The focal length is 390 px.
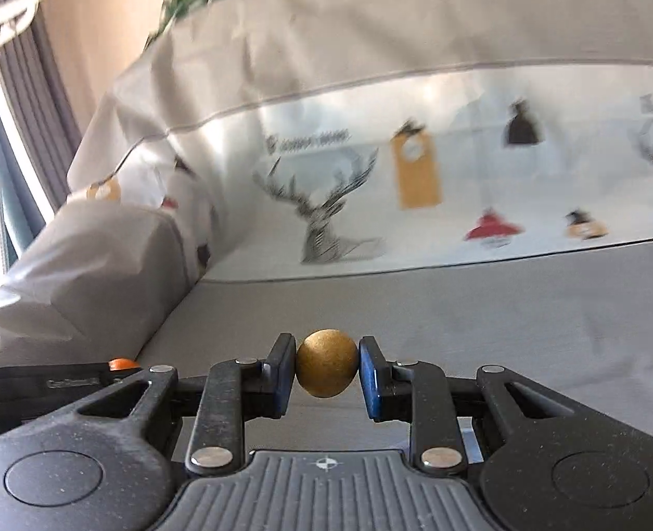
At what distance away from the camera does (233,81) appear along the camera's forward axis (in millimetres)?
544

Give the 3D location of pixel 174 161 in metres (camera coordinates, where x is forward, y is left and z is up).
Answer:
(0.589, 0.249, 0.168)

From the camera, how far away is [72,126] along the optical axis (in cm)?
80.9

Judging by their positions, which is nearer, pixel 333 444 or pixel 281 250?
pixel 333 444

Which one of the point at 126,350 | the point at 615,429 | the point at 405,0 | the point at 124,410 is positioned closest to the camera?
the point at 615,429

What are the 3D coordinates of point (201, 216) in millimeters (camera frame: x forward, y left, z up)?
(594, 199, 76)

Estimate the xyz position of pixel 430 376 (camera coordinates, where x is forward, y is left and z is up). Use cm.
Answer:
(9.1, -2.6, -2.7)

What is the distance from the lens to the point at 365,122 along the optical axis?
53.6 cm

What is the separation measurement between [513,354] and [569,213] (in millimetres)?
274

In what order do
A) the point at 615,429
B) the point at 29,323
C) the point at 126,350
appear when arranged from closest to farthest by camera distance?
the point at 615,429 < the point at 29,323 < the point at 126,350

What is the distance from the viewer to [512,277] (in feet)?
1.383

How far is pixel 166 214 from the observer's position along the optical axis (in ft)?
1.564

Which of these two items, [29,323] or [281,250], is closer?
[29,323]

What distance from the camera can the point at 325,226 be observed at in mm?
580

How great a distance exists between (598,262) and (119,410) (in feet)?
1.629

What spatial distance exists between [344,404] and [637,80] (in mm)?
616

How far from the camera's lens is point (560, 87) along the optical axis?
1.463 feet

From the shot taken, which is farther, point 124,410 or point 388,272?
point 388,272

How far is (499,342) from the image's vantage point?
1.150 ft

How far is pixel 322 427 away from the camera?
32.6cm

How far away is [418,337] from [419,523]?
0.356 meters

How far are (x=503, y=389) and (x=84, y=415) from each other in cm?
9.2

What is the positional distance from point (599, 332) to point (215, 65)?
0.633 m
